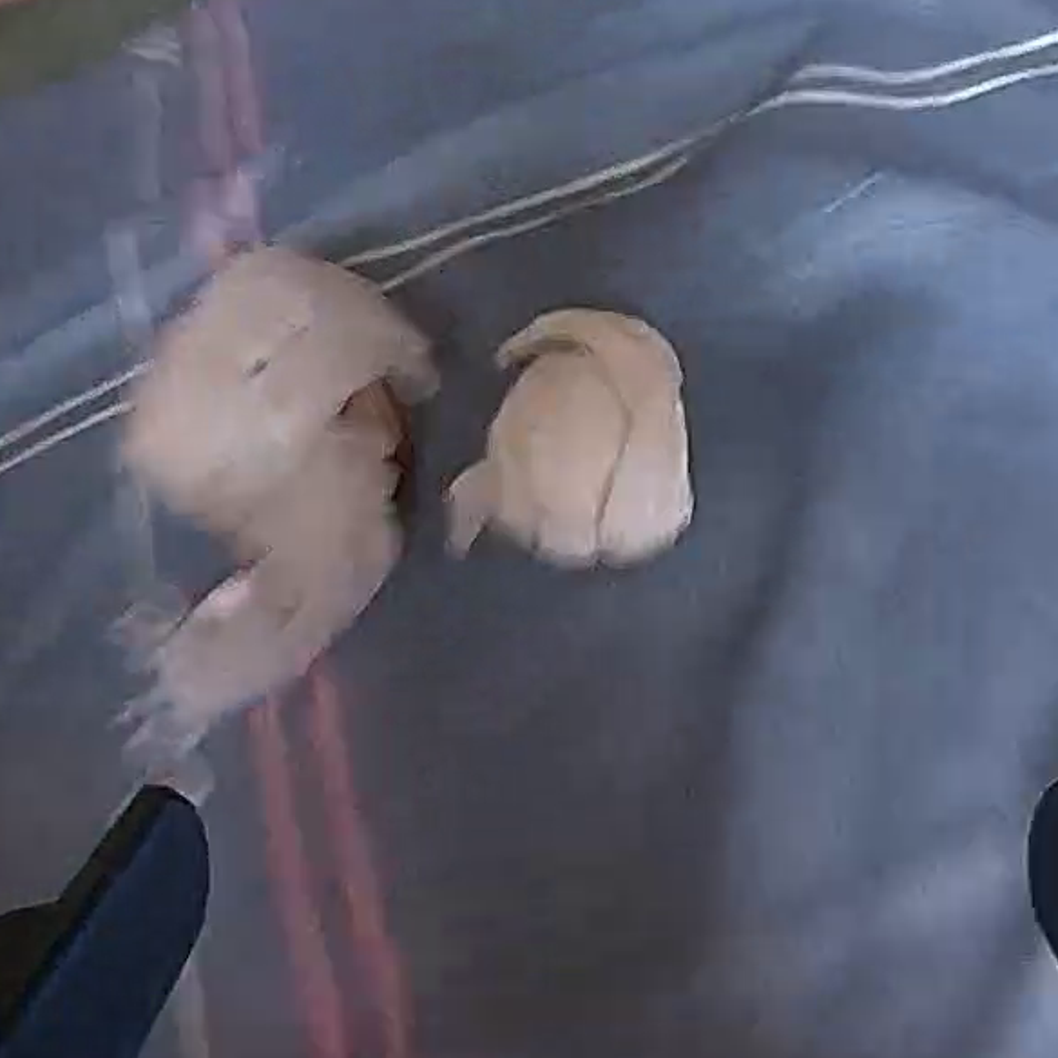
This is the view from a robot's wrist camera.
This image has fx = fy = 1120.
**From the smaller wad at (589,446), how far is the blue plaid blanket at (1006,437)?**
89 mm

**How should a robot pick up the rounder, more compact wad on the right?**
Close the gripper gently around its sides and lift straight up, so it isn't crushed and the cloth isn't pinched.

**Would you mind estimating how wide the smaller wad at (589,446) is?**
43 mm

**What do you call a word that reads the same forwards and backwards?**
A palindrome

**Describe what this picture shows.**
Two crumpled beige wads lie on a bluish-grey striped cloth, with the dark fingers of an open gripper at the lower edges.

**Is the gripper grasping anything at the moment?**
No, its fingers are spread wide apart and nothing is gripped between them.

